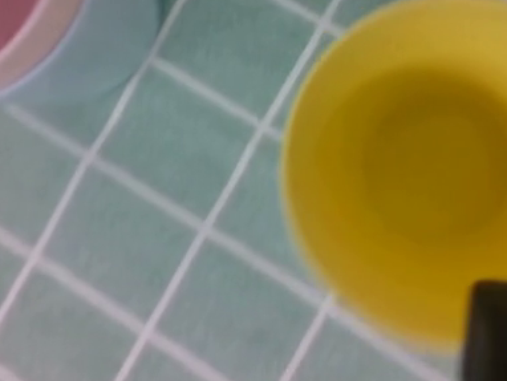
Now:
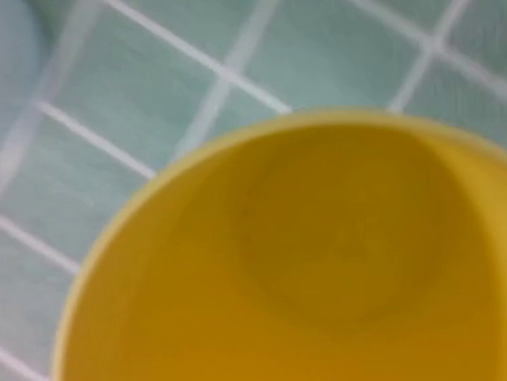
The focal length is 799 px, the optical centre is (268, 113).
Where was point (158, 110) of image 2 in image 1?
[261, 59]
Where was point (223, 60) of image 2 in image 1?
[322, 12]
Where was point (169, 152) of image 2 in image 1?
[270, 97]
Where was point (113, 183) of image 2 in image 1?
[218, 128]
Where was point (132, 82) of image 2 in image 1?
[237, 35]
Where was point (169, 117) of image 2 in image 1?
[271, 65]
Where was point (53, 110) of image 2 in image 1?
[166, 63]
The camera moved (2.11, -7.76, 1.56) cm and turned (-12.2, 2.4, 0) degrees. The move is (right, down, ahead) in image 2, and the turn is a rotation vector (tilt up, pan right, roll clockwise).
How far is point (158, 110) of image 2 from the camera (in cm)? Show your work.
Same point in image 1: (261, 59)
Lens distortion: small
With the camera's turn undone = (261, 59) rotated by (12.2, -2.4, 0) degrees = (226, -117)
Shift in y = -117 - 110 = -227 px
Pixels from centre = -117 - 113 = -230 px
Depth = (focal length * move down - pixels from centre * move ahead) / shift = (799 * (-7.76) - (-230) * 1.56) / (-227) = (-6200.24 - (-358.8)) / (-227) = -5841.44 / (-227) = 25.7 cm
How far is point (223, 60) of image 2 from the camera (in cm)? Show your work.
Same point in image 1: (322, 12)
Lens distortion: small
With the camera's turn undone = (322, 12) rotated by (12.2, -2.4, 0) degrees = (290, -168)
Shift in y = -168 - 60 = -228 px
Pixels from centre = -168 - 113 = -281 px
Depth = (focal length * move down - pixels from centre * move ahead) / shift = (799 * (-7.76) - (-281) * 1.56) / (-228) = (-6200.24 - (-438.36)) / (-228) = -5761.88 / (-228) = 25.3 cm
